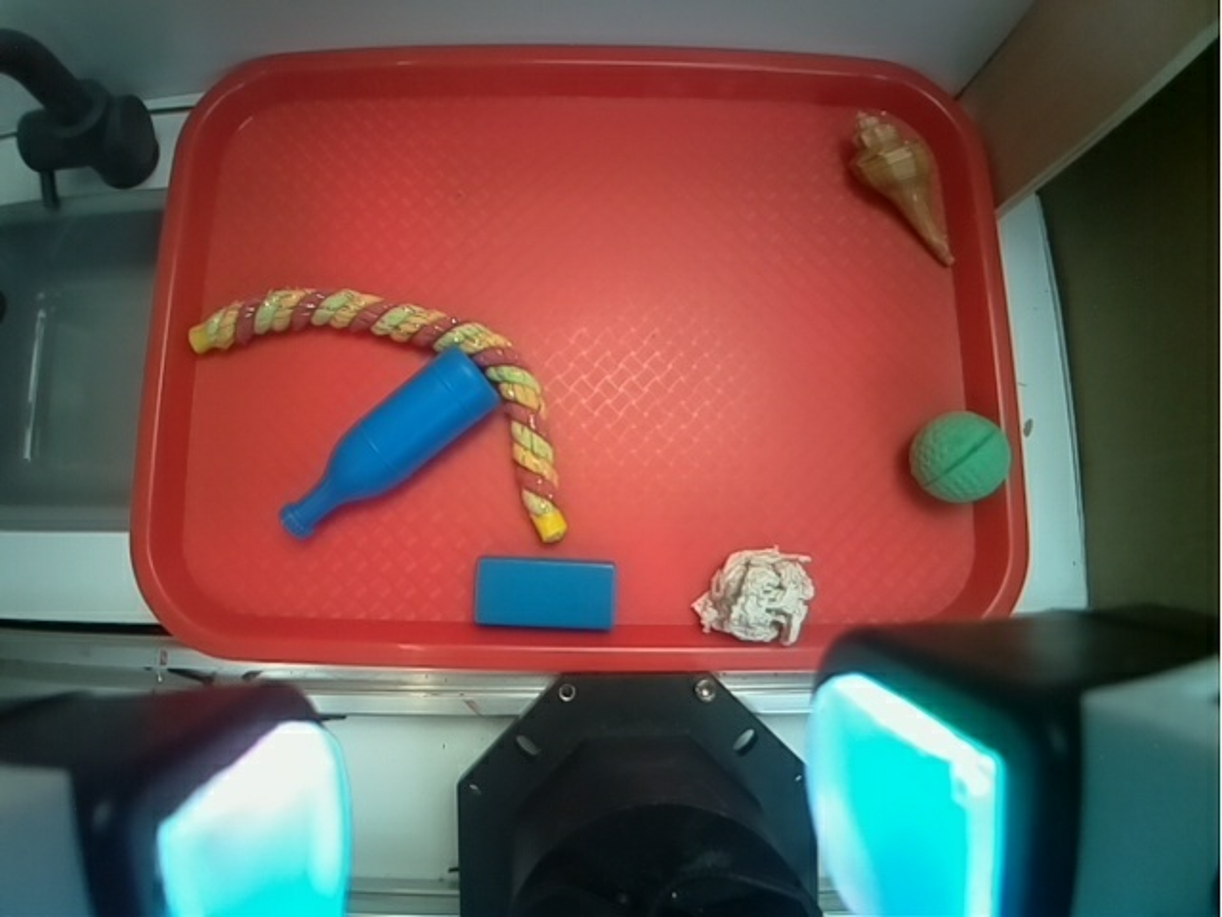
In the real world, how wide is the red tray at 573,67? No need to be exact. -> 16 inches.
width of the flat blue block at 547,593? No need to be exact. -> 1 inch.
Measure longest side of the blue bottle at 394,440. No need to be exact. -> 4 inches.
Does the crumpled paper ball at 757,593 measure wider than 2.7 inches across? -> Nope.
